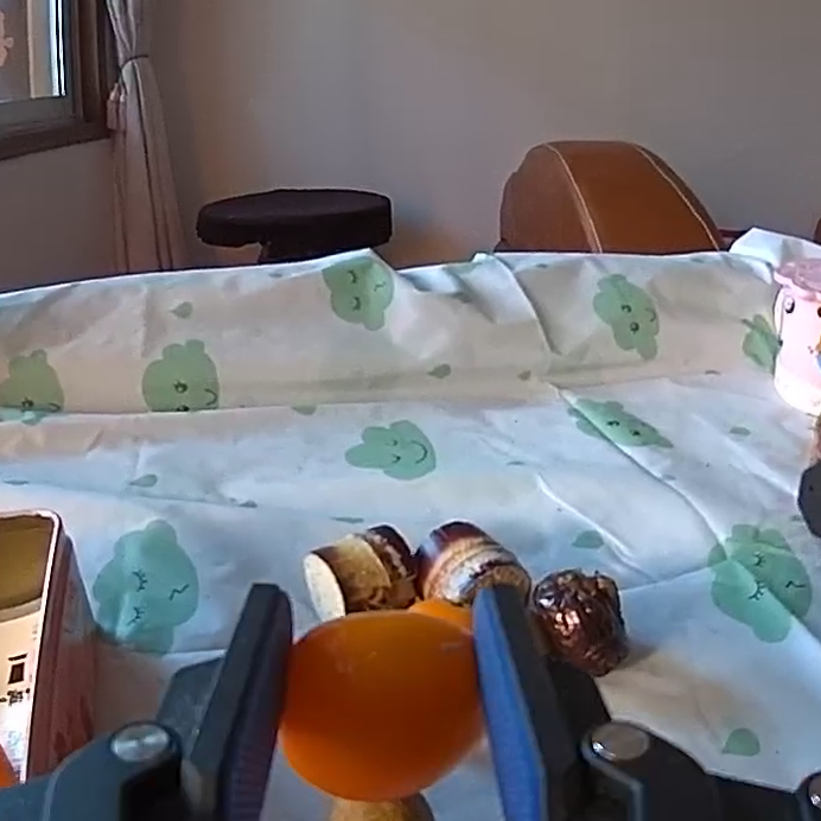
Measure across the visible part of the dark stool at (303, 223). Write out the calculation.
True span: about 57.5 cm
Endpoints: (196, 231), (391, 217)
Span in the image = sqrt((391 - 196)^2 + (231 - 217)^2) = 196 px
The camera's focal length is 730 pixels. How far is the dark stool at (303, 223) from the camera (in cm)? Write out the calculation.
Distance = focal length * true span / span in the image = 730 * 57.5 / 196 = 214.2 cm
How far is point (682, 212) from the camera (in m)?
1.285
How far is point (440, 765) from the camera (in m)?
0.109
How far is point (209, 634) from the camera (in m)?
0.238
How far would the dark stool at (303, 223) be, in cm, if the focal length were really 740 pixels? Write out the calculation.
Distance = focal length * true span / span in the image = 740 * 57.5 / 196 = 217.1 cm
